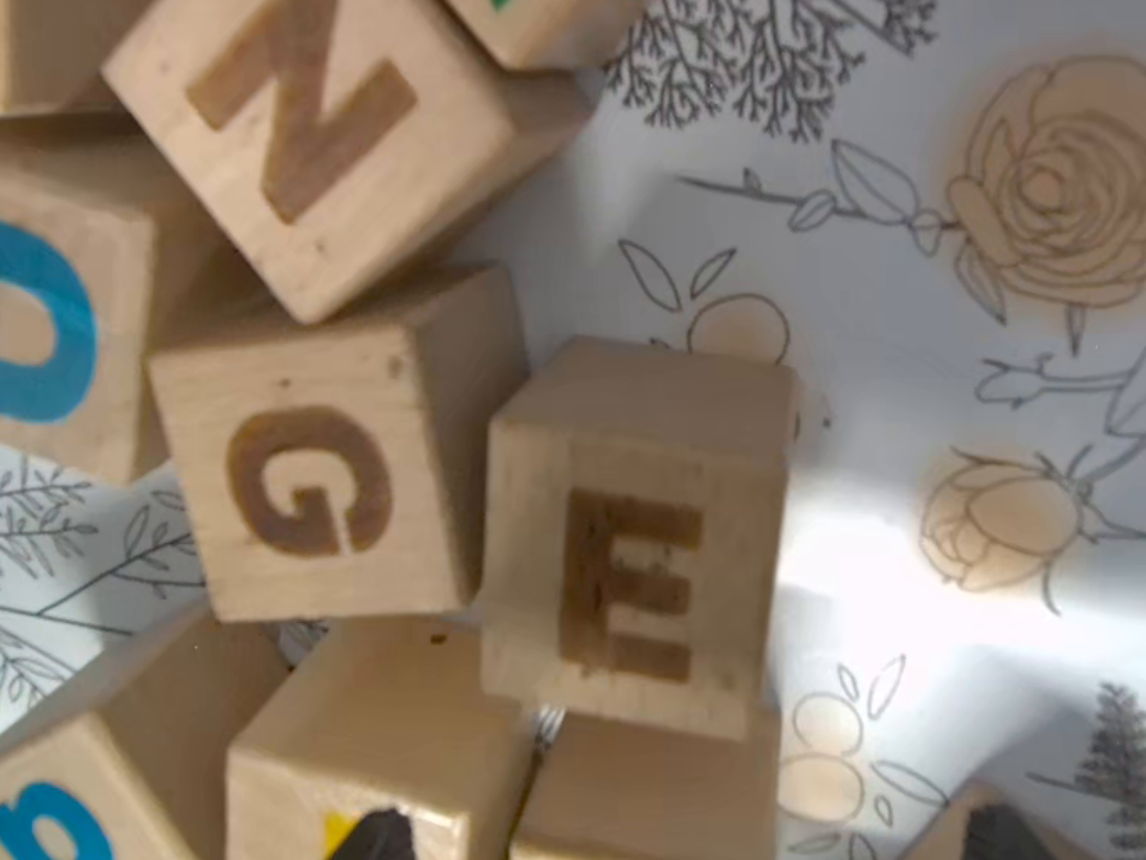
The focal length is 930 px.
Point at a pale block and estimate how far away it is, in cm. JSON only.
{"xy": [640, 470], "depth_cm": 9.0}
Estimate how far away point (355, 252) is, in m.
0.088
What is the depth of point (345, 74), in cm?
8.4
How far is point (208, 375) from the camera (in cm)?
9.5
